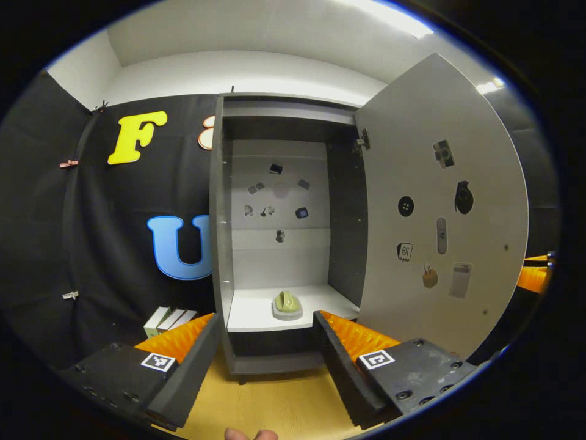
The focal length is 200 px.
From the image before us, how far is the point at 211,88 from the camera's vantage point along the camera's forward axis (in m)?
0.78

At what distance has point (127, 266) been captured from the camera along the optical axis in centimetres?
60.3

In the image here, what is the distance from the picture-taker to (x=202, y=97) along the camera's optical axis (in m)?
0.76

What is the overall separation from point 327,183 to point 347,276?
0.41m

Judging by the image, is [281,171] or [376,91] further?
[376,91]

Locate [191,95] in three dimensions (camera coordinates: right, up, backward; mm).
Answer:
(-502, 770, -735)

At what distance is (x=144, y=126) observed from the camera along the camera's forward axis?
63.6cm

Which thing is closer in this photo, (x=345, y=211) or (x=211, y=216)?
(x=211, y=216)

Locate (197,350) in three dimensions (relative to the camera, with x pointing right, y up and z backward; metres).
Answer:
(-0.051, -0.086, -0.078)

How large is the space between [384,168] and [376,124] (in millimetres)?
133

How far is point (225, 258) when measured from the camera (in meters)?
0.47

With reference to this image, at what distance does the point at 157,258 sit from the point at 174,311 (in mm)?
288

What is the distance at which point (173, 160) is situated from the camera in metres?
0.71

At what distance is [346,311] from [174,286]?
0.70 m

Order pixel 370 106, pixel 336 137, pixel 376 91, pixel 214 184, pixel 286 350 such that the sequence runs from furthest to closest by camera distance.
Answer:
pixel 376 91, pixel 336 137, pixel 286 350, pixel 370 106, pixel 214 184

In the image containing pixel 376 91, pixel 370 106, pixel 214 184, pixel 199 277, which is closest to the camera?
pixel 214 184

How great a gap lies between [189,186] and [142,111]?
1.888 feet

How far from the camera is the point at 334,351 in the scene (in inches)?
3.45

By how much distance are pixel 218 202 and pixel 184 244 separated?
19.04 inches

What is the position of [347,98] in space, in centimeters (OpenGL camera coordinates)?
(40.0, 90.9, -102.9)

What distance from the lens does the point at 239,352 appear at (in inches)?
18.66

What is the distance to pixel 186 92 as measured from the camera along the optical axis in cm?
73.0

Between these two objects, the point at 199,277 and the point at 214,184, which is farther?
the point at 199,277
